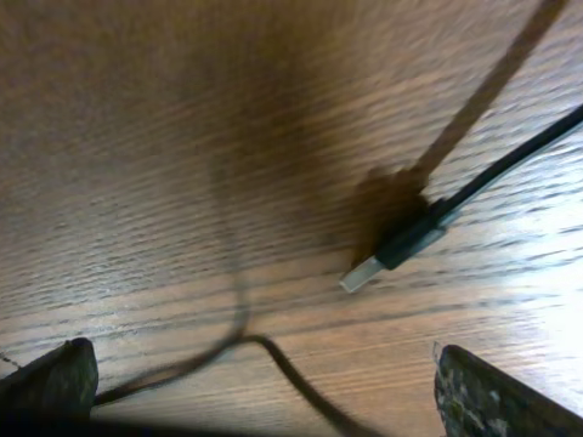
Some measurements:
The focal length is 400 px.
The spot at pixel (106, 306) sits 13.0cm from the camera.
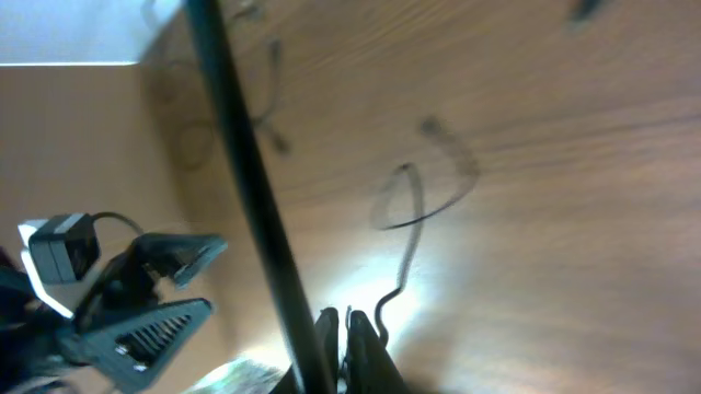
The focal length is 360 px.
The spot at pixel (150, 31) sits 75.4cm from the camera.
